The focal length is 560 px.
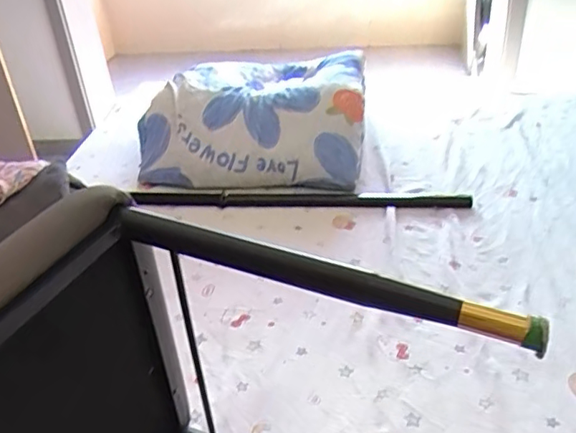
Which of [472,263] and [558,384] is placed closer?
[558,384]

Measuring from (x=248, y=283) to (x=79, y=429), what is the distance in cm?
43.4

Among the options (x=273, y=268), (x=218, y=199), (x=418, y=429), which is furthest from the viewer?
(x=218, y=199)

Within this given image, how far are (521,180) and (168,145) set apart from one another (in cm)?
84.0

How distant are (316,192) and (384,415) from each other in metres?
0.603

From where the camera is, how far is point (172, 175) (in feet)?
4.235

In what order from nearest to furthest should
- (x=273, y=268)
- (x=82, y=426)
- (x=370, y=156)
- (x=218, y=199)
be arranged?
1. (x=273, y=268)
2. (x=82, y=426)
3. (x=218, y=199)
4. (x=370, y=156)

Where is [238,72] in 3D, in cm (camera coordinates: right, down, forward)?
(-13.1, -38.3, 150.0)

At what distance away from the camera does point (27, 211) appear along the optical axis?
0.984 meters

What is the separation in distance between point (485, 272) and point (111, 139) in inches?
43.24

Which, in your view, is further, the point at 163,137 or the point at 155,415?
the point at 163,137

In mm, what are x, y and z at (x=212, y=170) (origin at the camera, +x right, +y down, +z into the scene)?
(-171, -105, 1274)

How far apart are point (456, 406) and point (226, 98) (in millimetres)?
856

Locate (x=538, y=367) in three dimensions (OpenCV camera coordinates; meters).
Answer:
(0.379, 0.228, 0.852)

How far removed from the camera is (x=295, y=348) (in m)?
0.886

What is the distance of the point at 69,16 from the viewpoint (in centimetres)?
225.6

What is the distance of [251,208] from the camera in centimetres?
123.3

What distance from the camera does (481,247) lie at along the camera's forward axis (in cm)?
110.2

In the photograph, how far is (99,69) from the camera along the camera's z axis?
2385mm

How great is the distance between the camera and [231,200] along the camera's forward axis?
1.256 m

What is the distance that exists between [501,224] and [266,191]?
505mm

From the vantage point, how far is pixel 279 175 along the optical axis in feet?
4.172

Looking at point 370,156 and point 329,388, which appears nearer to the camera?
point 329,388
